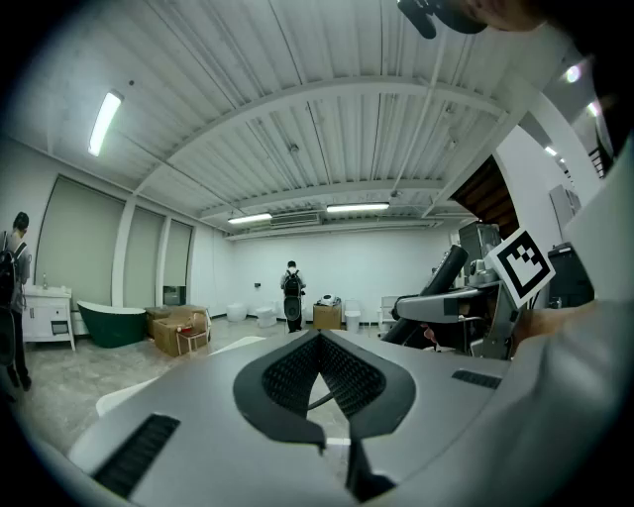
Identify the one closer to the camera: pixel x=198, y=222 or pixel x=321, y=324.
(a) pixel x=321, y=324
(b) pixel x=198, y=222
(a) pixel x=321, y=324
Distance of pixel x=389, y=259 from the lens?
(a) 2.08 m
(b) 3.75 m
(b) 3.75 m
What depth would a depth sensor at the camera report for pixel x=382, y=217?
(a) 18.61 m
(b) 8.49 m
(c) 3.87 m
(c) 3.87 m
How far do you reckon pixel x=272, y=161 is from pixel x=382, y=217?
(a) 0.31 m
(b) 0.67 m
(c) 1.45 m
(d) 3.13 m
(d) 3.13 m
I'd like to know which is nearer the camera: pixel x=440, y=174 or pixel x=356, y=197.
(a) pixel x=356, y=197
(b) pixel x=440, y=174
(b) pixel x=440, y=174
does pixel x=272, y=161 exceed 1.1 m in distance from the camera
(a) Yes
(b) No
(a) Yes
